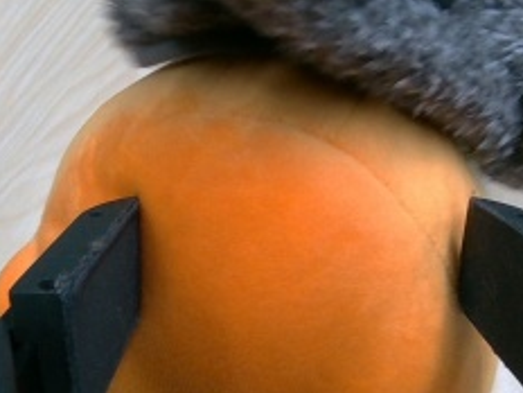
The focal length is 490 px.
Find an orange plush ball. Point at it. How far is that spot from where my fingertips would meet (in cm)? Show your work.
Where the fingertips would meet: pixel (301, 229), depth ≈ 11.4 cm
Orange plush ball: pixel (307, 360), depth ≈ 8.4 cm
Forward = object depth - fingertip depth = 8.4 - 11.4 = -3.0 cm
Right of the fingertips ≈ -0.1 cm
Down from the fingertips ≈ 2.0 cm
Total distance = √(forward² + right² + down²) = √((-3.0)² + (-0.1)² + 2.0²) = 3.6 cm
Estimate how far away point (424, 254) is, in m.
0.087
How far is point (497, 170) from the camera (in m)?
0.124
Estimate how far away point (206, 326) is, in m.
0.087
